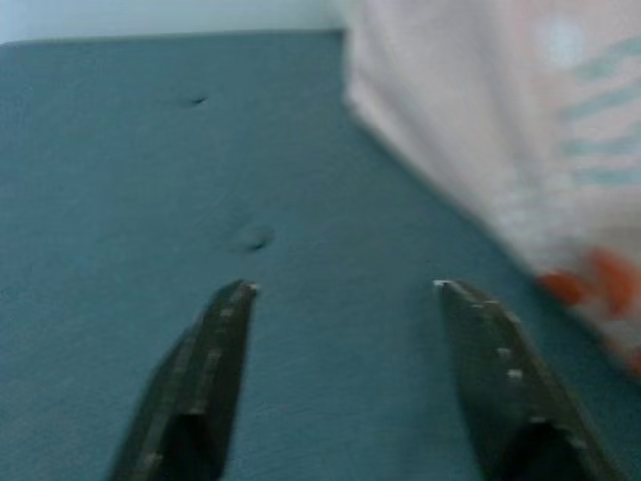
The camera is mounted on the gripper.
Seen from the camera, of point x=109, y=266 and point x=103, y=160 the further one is point x=103, y=160.
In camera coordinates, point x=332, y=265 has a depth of 23.7 centimetres.
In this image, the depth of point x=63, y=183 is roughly 29.1 centimetres.
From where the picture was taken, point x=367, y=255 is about 23.8 centimetres away.
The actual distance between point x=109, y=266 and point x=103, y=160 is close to 11.4 centimetres.
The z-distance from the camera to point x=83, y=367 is 19.1 centimetres.
